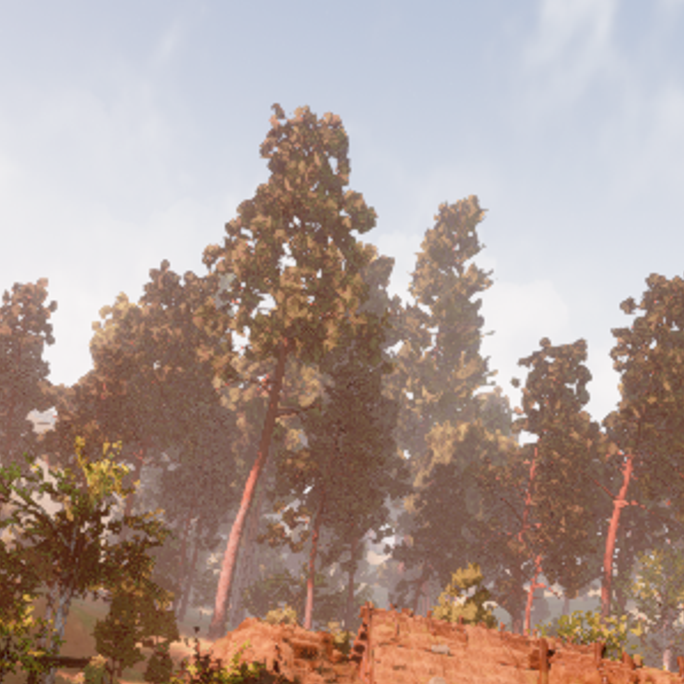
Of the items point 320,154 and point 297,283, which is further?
point 320,154

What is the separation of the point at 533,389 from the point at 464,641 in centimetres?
4524

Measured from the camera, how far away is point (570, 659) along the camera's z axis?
19693mm

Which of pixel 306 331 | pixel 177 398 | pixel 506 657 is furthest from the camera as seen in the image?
pixel 177 398

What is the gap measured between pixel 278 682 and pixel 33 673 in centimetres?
1043

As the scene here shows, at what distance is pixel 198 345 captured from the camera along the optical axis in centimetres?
7727

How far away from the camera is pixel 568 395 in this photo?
81.1 meters

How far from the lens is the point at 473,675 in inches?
1411

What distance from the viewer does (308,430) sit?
73.3 m

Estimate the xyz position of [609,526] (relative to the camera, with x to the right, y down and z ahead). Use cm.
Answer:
(2538, 1851, 7450)

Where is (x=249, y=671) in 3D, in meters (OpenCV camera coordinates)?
(-3.84, 13.77, 28.62)

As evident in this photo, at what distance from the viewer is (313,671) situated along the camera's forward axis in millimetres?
31120

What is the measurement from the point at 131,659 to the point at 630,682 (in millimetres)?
30345

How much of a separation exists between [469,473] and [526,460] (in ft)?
25.5

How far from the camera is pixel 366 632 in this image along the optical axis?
38.4 metres

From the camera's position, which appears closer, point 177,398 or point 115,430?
point 115,430

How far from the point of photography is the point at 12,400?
71.8 meters

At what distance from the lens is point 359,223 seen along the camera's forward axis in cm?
7620

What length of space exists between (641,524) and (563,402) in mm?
16591

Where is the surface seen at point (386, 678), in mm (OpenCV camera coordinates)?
(2199, 16504, 34457)

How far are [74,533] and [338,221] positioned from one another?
4535 centimetres

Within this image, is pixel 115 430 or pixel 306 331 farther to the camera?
pixel 306 331

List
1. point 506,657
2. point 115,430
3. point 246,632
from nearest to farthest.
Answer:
point 246,632
point 506,657
point 115,430
